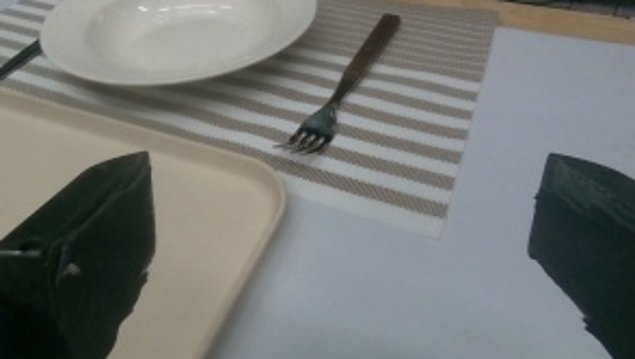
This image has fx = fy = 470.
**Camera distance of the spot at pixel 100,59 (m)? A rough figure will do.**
0.34

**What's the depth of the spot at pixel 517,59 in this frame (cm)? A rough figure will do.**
37

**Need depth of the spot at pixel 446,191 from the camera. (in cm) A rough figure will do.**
27

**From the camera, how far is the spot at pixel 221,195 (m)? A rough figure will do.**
0.27

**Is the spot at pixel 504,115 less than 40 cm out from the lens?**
yep

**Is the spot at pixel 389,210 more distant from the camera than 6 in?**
yep

